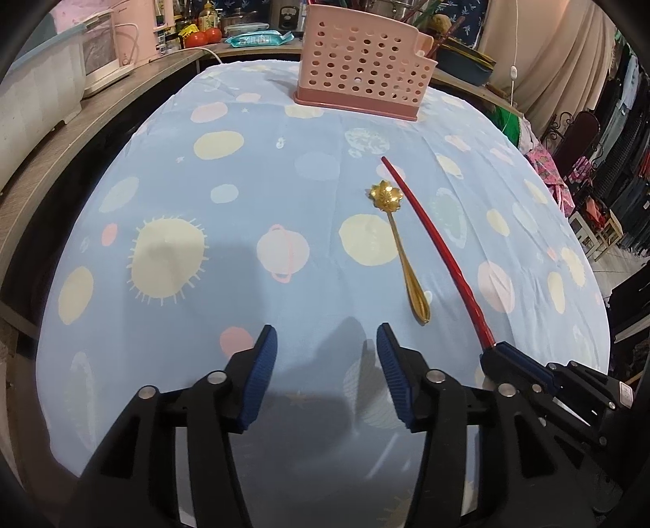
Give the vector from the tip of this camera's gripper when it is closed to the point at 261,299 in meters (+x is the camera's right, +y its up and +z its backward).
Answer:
(-0.038, 0.014, -0.013)

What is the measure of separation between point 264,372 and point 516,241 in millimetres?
263

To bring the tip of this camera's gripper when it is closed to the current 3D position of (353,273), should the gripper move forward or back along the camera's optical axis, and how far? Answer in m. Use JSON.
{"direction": "forward", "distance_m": 0.031}

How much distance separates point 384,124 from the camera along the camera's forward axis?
0.923 ft

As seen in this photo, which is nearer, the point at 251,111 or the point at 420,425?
the point at 420,425

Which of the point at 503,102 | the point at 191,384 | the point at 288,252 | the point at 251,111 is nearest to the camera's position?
the point at 191,384

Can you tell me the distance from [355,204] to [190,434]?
0.18 metres

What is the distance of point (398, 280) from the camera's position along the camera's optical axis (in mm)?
163

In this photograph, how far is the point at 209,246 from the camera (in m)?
0.16

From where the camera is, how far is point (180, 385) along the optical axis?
10.9 centimetres

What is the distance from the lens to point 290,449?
10.1 cm

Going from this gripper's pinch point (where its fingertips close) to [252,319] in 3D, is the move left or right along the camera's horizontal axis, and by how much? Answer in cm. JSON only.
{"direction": "left", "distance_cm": 4.2}

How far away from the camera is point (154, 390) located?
6.4 centimetres

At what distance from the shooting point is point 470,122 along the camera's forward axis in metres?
0.38

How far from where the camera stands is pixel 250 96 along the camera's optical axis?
0.929 feet

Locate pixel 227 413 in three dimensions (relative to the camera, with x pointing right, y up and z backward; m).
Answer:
(-0.030, -0.046, -0.063)

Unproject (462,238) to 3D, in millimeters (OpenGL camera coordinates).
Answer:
(119, 22, -194)

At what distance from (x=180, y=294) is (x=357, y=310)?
4.34 inches

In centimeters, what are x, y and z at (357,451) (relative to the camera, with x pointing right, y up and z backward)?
(1.7, -9.9, -10.4)

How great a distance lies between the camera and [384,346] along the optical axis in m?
0.11

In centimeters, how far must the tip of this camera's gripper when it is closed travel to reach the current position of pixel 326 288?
3.0

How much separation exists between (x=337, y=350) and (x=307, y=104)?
11.88 inches

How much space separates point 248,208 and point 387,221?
107 mm

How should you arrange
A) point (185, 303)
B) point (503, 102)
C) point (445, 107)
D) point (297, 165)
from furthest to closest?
1. point (503, 102)
2. point (445, 107)
3. point (297, 165)
4. point (185, 303)

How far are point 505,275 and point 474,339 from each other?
0.261 feet

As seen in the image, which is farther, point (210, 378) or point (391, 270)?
point (391, 270)

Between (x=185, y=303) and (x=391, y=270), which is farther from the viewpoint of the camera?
(x=391, y=270)
